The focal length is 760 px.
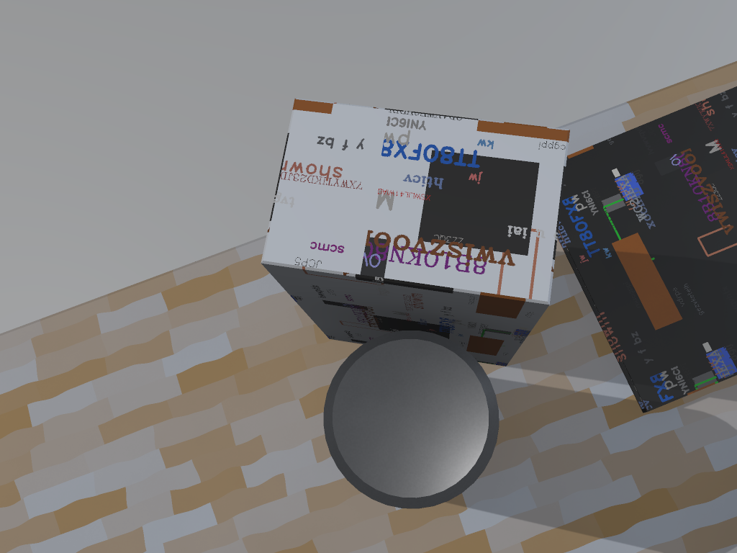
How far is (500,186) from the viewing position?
0.25 m

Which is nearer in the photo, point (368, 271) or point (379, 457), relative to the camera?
point (368, 271)

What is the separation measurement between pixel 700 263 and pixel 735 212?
0.03 metres

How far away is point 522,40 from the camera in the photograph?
113.5 centimetres

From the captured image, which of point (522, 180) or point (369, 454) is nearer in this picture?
point (522, 180)

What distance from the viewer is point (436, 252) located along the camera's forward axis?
0.25 m

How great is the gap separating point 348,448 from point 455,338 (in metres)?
0.08

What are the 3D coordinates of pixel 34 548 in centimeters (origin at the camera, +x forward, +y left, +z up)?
(40.2, 17.8, -14.4)

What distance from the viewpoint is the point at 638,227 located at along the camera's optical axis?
0.40 metres

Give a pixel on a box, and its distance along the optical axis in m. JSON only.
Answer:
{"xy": [417, 224], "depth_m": 0.252}

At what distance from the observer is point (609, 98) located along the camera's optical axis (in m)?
1.10

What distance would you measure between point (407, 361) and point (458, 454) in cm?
3.8

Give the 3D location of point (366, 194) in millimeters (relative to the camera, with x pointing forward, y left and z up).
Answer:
(257, 1, 28)

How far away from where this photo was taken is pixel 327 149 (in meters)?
0.26

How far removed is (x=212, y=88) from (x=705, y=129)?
887 millimetres

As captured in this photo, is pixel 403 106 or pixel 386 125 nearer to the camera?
pixel 386 125

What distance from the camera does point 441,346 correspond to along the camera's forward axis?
0.28 metres

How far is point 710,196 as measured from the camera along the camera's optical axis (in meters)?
0.40
